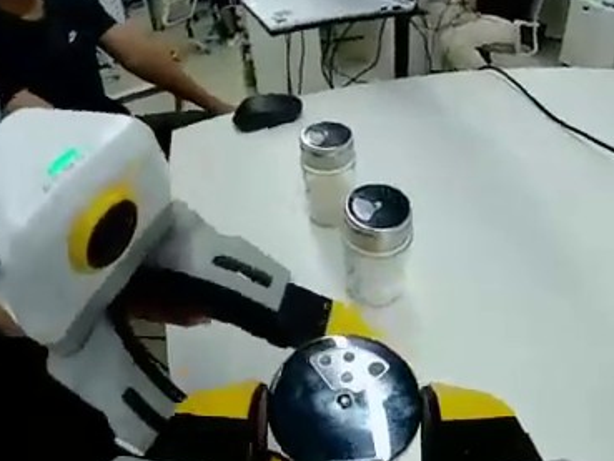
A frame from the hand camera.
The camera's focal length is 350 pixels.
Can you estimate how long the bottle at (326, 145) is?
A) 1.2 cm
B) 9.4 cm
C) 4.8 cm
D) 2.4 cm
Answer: B) 9.4 cm
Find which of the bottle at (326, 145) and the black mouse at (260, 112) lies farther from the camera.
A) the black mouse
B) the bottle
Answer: A) the black mouse
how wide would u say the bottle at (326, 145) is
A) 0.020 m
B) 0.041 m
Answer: B) 0.041 m
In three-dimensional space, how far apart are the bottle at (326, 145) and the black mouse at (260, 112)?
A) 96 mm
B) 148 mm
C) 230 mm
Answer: C) 230 mm
